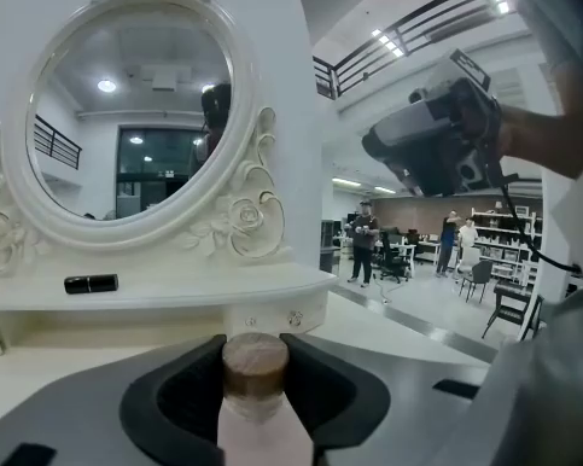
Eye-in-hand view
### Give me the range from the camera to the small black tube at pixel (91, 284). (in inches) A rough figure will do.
Roughly 6 inches from the viewpoint.

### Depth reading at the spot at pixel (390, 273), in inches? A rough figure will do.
The spot at pixel (390, 273) sits about 159 inches away.

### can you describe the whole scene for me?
a gripper with black jaws is holding an object in front of a white vanity with a carved oval mirror, and a small black tube-shaped item lies on its shelf. on the right, someone's arm reaches in by a dark grey device. behind that is a big bright room with chairs, desks, shelves, a few people and a railing up above.

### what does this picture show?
a gripper holds something with a brown top and a pale pink lower part at a cream vanity with an ornate mirror, while people stand in a bright workspace in the background.

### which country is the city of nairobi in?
nairobi is in kenya.

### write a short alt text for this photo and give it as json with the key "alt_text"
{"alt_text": "a gripper holding an object with a brown top in front of a white vanity with an oval mirror, with people in a large room behind"}

